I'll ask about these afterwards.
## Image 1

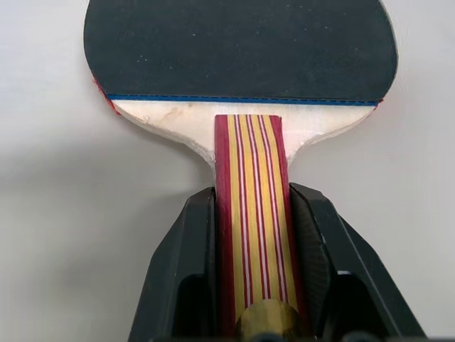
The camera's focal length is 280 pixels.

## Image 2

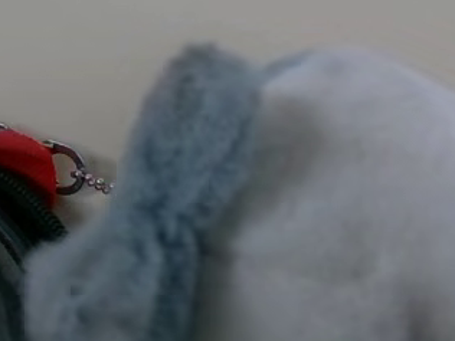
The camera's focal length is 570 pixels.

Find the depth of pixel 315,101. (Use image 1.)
Roughly 0.113 metres.
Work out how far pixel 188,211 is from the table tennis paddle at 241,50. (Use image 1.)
Best guess: 0.077 metres.
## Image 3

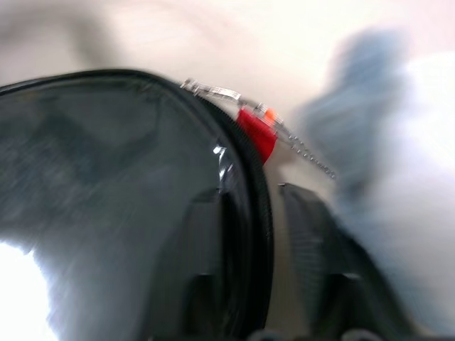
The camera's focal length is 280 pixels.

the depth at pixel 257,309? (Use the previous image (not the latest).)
I'd estimate 0.068 metres.
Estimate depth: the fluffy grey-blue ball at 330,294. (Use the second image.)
Its depth is about 0.067 metres.
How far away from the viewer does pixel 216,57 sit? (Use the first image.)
0.115 metres.
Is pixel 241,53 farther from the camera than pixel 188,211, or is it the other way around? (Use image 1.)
Pixel 241,53, it's more distant.
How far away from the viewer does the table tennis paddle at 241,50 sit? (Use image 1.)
About 0.117 metres from the camera.
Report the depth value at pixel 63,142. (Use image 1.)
I'd estimate 0.117 metres.
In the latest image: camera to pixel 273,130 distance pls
Somewhere near 0.109 metres.
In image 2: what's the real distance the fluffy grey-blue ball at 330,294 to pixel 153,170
0.025 metres
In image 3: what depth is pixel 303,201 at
Roughly 0.079 metres from the viewpoint.
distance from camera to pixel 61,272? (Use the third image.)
Roughly 0.099 metres.
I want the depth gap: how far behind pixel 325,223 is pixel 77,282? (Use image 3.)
About 0.024 metres further away.
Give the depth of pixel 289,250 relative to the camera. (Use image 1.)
About 0.077 metres from the camera.
